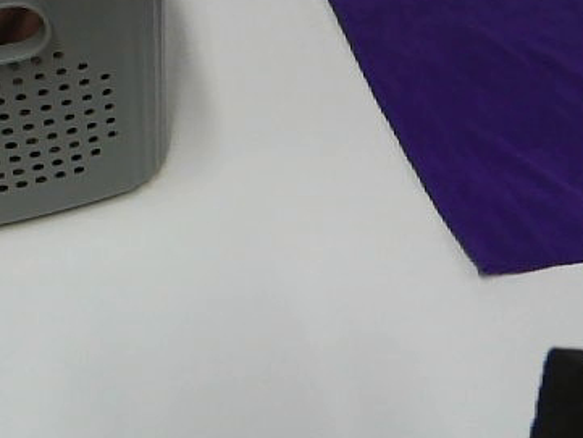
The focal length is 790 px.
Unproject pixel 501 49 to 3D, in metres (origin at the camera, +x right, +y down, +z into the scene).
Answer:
(0.141, -0.115, 0.554)

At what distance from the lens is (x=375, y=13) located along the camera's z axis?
57.3cm

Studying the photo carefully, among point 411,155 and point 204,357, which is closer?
point 204,357

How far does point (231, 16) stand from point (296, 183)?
16.1cm

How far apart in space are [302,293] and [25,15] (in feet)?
0.640

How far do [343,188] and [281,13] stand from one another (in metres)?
0.166

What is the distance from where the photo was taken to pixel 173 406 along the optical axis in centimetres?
37.5

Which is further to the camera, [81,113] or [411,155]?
[411,155]

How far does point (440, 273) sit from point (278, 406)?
118 mm

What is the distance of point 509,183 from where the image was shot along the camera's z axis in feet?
1.580

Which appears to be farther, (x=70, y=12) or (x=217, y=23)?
(x=217, y=23)

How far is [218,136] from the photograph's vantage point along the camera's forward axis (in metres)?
0.488

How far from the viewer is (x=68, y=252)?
0.424m

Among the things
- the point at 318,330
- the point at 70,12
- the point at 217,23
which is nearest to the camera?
the point at 70,12

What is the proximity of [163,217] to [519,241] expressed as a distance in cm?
19.7

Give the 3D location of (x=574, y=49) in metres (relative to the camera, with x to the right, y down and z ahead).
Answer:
(0.189, -0.114, 0.558)

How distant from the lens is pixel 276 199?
18.08 inches

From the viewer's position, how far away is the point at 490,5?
0.583 metres

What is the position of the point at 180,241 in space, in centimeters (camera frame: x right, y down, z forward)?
(-6.1, 1.3, 43.5)

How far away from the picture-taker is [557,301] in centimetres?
43.3

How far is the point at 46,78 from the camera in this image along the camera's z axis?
36.0 cm

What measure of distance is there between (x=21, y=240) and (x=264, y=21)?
0.239m

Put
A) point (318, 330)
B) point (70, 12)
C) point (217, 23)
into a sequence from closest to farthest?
1. point (70, 12)
2. point (318, 330)
3. point (217, 23)
